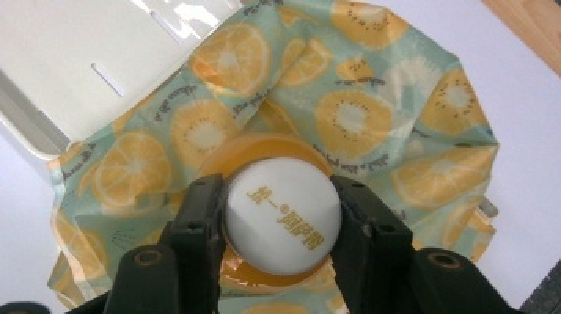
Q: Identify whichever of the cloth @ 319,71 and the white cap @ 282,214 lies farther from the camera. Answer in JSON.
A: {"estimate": "cloth"}
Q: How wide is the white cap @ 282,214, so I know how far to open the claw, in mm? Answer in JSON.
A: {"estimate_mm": 32}
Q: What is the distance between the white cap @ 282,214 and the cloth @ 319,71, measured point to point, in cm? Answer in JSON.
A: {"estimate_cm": 16.9}
